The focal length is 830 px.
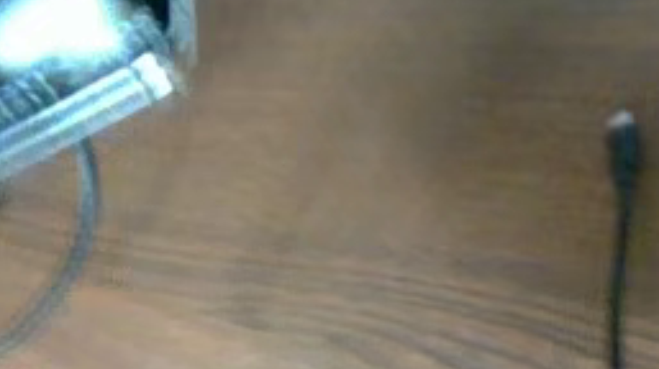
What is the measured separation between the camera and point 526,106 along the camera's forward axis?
336 mm

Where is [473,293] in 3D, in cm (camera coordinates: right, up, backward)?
(5.7, -4.3, -32.3)

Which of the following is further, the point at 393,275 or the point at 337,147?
the point at 337,147

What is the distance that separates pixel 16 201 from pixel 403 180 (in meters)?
0.32

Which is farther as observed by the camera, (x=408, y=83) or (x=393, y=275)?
(x=408, y=83)

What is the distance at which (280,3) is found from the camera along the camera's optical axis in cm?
47.3

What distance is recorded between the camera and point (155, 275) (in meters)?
0.46

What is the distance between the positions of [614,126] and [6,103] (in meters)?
0.20

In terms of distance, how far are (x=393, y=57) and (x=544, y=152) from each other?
0.10 metres

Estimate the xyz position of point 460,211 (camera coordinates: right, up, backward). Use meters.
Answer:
(0.055, -0.011, -0.341)

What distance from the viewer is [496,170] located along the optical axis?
0.34 metres

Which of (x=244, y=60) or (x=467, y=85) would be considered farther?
(x=244, y=60)

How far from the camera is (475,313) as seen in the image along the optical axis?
0.32m

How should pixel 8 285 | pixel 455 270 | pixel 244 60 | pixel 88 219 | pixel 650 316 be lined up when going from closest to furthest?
pixel 650 316
pixel 455 270
pixel 244 60
pixel 88 219
pixel 8 285

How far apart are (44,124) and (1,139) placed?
12 millimetres

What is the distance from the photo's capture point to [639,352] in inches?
10.60

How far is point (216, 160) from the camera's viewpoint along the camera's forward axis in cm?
46.1

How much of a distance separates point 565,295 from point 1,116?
0.629 feet

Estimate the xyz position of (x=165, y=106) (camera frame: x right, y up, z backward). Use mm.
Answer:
(-93, 46, -512)

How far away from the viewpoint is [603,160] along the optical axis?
30.3cm

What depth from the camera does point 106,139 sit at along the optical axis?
0.54 meters

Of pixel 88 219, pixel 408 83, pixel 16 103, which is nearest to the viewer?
pixel 16 103

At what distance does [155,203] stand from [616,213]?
27.7 cm
